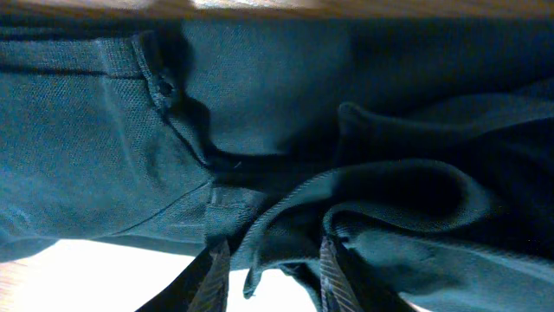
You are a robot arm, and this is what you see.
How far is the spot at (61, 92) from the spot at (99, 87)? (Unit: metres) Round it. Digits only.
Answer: 0.02
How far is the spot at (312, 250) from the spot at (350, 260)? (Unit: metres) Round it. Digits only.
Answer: 0.04
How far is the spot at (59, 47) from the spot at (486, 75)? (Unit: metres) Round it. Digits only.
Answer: 0.17
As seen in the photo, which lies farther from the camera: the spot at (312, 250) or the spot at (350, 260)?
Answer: spot at (312, 250)
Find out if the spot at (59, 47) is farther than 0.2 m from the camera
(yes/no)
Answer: No.
